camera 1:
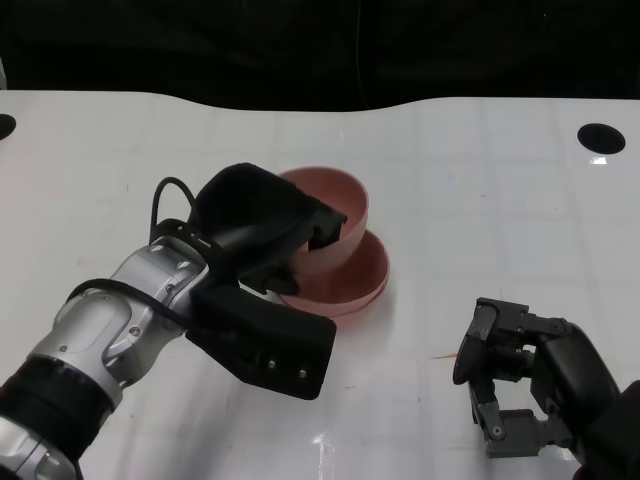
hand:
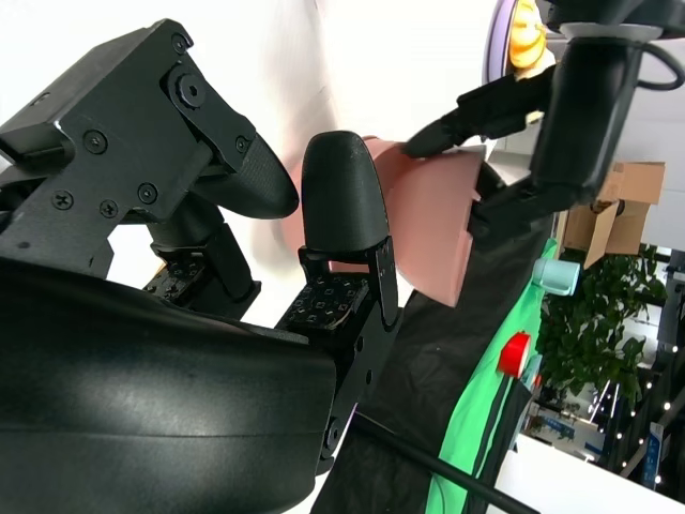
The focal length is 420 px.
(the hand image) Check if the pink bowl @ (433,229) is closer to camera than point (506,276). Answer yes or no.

yes

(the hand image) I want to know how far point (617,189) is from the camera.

Approximately 1.75 m.

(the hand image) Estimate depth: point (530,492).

The camera is 1.63 m from point (530,492).

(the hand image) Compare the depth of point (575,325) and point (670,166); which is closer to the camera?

Closer: point (670,166)

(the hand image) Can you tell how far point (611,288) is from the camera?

Roughly 3.41 m.

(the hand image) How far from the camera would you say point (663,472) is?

It's roughly 3.70 m from the lens.

